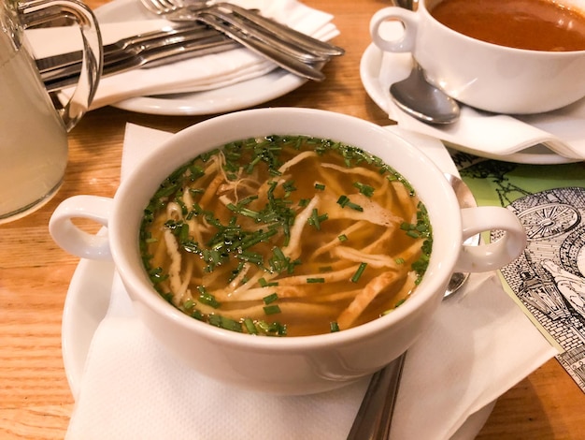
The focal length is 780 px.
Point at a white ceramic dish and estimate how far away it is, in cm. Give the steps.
Location: (382, 100)
Endpoints: (360, 65), (569, 162)
Apparent size = sqrt((569 - 360)^2 + (162 - 65)^2) = 230 px
True size ≈ 10.7 cm
Distance = focal length * true size / apparent size = 780 * 10.7 / 230 = 36.3 cm
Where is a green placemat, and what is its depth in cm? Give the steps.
Location: (545, 246)
Endpoints: (517, 164), (584, 390)
Apparent size = sqrt((584 - 517)^2 + (390 - 164)^2) = 236 px
True size ≈ 8.9 cm
Distance = focal length * true size / apparent size = 780 * 8.9 / 236 = 29.4 cm
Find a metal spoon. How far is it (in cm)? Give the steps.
Location: (471, 241)
Endpoints: (458, 289), (463, 181)
Apparent size = sqrt((463 - 458)^2 + (289 - 181)^2) = 108 px
True size ≈ 4.0 cm
Distance = focal length * true size / apparent size = 780 * 4.0 / 108 = 28.9 cm
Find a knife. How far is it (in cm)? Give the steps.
Location: (142, 59)
Endpoints: (43, 80), (235, 42)
Apparent size = sqrt((235 - 43)^2 + (80 - 42)^2) = 196 px
True size ≈ 9.1 cm
Distance = focal length * true size / apparent size = 780 * 9.1 / 196 = 36.2 cm
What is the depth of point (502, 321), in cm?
24.7
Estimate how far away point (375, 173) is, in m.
0.273
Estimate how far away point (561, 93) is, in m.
0.332
